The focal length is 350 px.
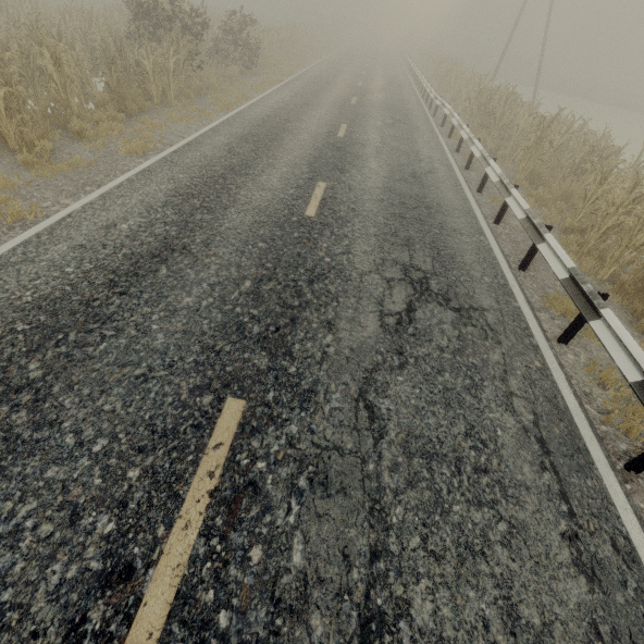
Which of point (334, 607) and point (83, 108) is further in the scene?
point (83, 108)

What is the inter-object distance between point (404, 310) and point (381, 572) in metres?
3.03

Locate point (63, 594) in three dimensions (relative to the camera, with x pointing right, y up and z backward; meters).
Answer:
(-1.52, -1.61, -2.05)

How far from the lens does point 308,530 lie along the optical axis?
2506mm

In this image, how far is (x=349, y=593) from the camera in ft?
7.45

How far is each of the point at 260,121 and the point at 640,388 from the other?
11.4 m

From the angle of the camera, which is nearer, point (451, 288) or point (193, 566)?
point (193, 566)

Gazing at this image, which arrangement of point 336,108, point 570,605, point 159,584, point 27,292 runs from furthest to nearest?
point 336,108 > point 27,292 > point 570,605 > point 159,584

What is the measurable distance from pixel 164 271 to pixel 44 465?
2.58 meters

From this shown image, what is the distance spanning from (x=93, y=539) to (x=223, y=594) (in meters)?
0.93

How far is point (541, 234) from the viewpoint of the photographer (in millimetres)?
5720

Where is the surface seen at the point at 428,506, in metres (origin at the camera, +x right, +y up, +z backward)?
(0.85, -1.48, -2.79)

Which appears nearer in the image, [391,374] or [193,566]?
[193,566]

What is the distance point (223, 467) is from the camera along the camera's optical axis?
274 centimetres

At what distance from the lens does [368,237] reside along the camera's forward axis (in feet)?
19.8

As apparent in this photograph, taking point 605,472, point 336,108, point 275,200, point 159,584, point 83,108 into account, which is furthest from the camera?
point 336,108

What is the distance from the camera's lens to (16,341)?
339 cm

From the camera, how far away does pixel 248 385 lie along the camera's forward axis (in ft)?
11.0

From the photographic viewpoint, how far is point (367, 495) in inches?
109

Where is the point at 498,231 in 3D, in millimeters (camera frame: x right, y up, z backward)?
(3937, 2021, -7740)

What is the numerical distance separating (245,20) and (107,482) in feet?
71.1

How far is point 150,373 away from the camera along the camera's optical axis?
330 centimetres

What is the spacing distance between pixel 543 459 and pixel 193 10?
1913 cm
